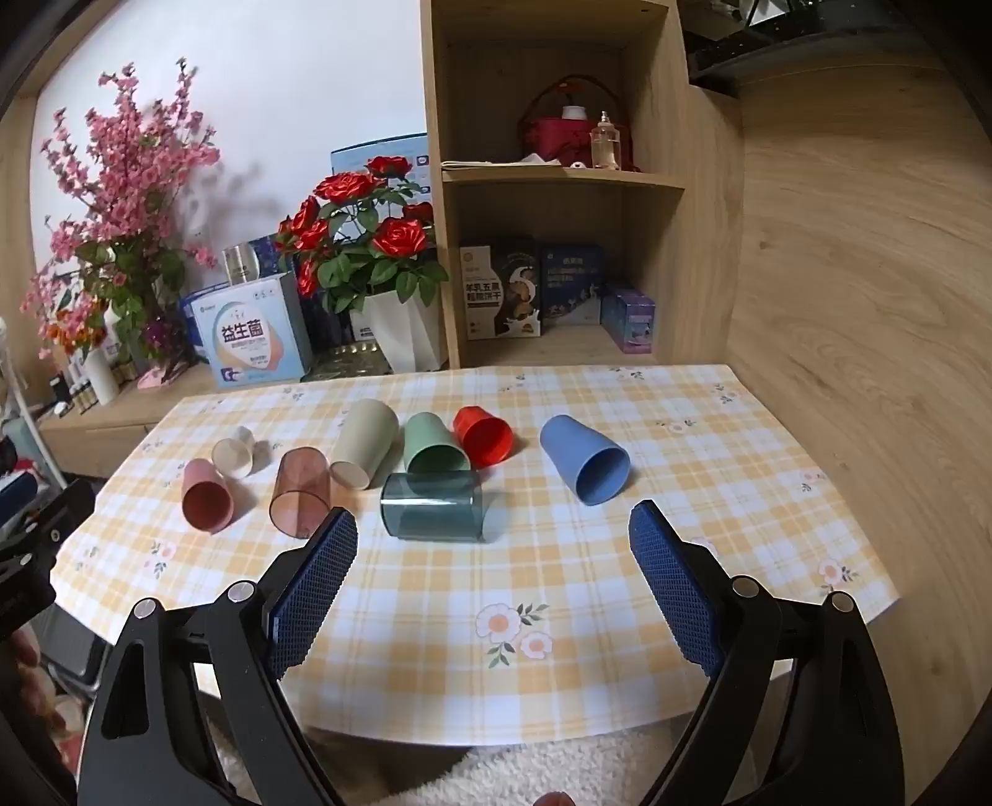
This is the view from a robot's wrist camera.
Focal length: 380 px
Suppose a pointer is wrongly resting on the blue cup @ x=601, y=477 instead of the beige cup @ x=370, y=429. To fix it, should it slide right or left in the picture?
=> left
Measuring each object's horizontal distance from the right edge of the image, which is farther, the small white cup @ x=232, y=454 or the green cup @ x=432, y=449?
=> the small white cup
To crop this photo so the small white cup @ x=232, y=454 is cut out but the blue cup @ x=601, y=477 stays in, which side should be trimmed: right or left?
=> left
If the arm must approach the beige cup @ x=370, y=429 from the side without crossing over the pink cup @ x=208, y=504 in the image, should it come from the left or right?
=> right
